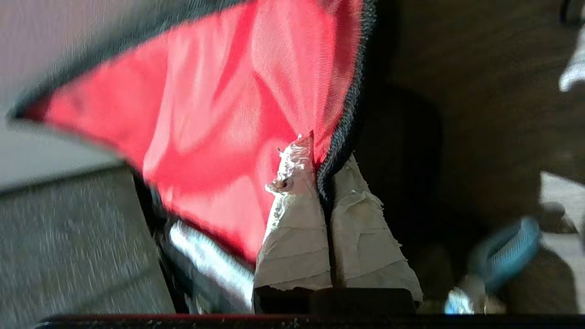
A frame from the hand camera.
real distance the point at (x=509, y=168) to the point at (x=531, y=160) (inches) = 0.5
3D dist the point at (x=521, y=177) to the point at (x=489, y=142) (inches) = 1.2
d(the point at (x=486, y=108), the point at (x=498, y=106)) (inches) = 0.3
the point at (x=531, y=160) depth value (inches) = 7.9
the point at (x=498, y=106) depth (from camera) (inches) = 8.1
